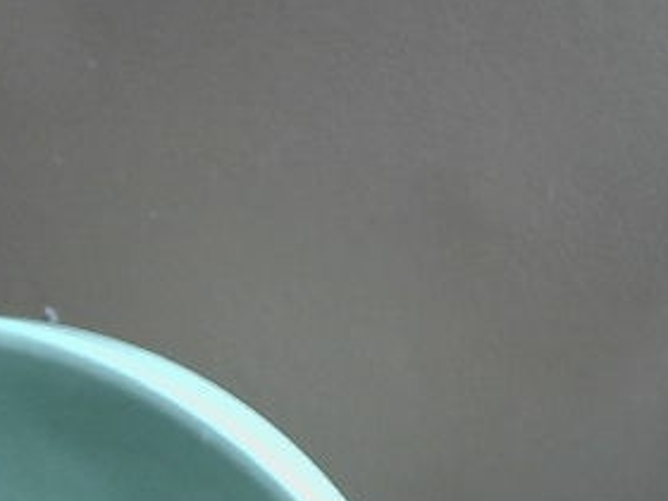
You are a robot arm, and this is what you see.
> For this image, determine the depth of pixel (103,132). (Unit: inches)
Around 7.2 inches.
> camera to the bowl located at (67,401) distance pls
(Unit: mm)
Around 182 millimetres.
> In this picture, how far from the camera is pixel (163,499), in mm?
Around 185 millimetres.
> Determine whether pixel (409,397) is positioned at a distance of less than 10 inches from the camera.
Yes.
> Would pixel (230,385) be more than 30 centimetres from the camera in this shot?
No.
